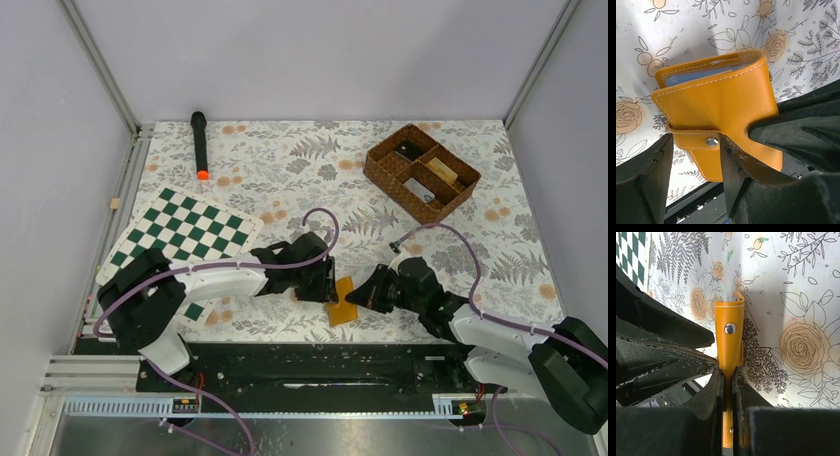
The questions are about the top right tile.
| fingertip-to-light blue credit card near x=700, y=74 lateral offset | 0.3 centimetres to the right |
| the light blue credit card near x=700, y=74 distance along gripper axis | 2.0 centimetres |
